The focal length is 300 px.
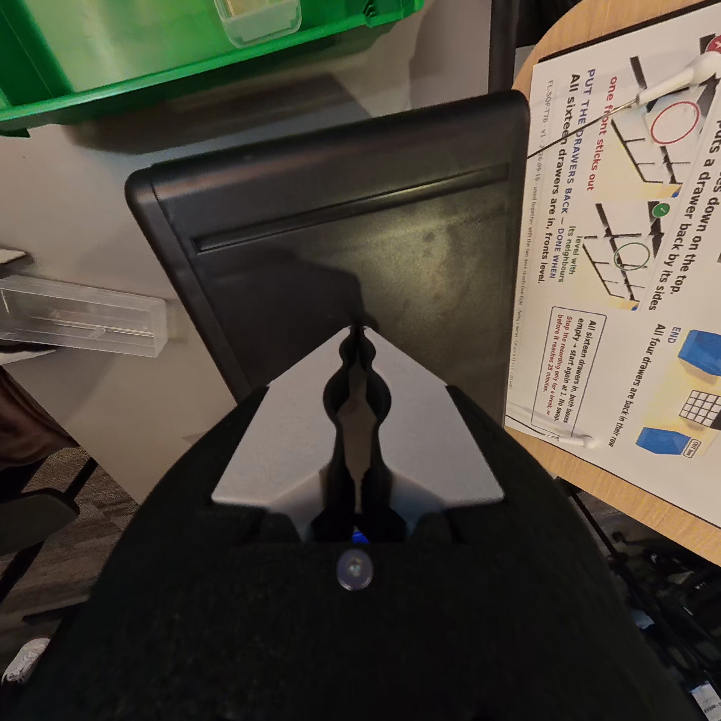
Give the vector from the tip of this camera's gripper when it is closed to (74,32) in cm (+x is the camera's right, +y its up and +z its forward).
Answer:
(-21.5, 23.2, 7.6)

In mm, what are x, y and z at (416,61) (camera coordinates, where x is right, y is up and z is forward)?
(49, 263, 266)

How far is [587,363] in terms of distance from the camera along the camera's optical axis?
0.751ft

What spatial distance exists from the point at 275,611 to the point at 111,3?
0.390 meters

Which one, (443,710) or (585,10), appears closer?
(443,710)

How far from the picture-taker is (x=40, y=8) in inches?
8.67

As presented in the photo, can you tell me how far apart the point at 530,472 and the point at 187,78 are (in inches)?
10.64

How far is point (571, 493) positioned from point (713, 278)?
2.061 metres

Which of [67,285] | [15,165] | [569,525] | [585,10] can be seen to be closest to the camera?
[569,525]

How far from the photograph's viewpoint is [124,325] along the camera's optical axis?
0.347 meters

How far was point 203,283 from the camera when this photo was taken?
0.428 ft

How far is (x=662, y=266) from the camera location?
17.4 cm

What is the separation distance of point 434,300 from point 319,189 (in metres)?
0.073

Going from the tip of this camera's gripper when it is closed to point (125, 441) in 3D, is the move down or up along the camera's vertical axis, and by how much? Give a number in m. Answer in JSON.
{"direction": "down", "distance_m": 0.130}

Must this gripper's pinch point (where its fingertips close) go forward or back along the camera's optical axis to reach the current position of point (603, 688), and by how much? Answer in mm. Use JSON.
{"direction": "back", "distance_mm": 114}

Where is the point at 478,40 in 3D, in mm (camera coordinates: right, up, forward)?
(103, 280, 264)

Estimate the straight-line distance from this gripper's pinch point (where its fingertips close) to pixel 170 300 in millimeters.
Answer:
289

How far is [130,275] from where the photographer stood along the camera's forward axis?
321 mm

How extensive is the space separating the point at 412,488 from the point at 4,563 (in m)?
2.386

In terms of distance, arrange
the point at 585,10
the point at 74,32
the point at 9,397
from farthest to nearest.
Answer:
the point at 9,397 → the point at 74,32 → the point at 585,10

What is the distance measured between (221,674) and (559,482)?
2.120 m

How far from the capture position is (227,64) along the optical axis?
7.11 inches

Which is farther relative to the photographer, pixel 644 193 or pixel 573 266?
pixel 573 266

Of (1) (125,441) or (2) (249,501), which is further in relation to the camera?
(1) (125,441)

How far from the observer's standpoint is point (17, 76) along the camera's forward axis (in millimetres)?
218

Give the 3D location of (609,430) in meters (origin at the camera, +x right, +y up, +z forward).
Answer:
(0.198, -0.056, 0.241)

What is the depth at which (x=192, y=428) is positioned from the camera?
435 millimetres
